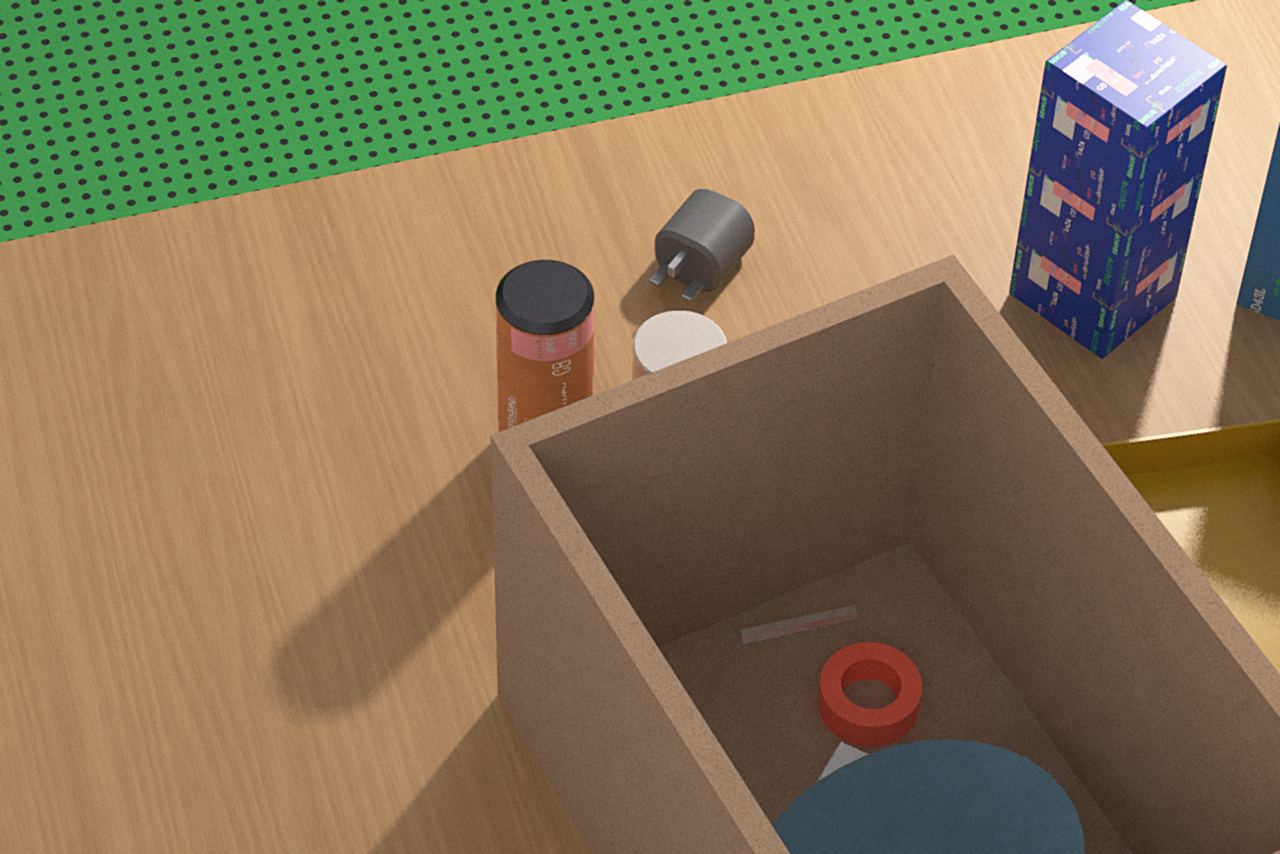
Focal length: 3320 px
Please give distance of the box located at (1114, 177) from pixel (129, 382).
Answer:
The distance is about 1.9 feet.
Can you tell how far the box located at (1114, 177) is from the camera?
Answer:
6.0 feet from the camera.
Pixel (816, 734) from the plug located at (702, 242), distance?
Answer:
About 1.1 feet, straight-line.
How far is pixel (806, 797) to pixel (1053, 274)?
Answer:
Best guess: 1.3 feet.
What is the distance between the camera and pixel (1053, 274)?
Answer:
The camera is 6.3 feet from pixel (1053, 274).
Can you tell how far the plug located at (702, 242) is from the camera?
Answer:
I'd say 6.3 feet.
Checking: how far is pixel (1273, 574) from pixel (222, 503)?
Answer:
That's roughly 1.9 feet.
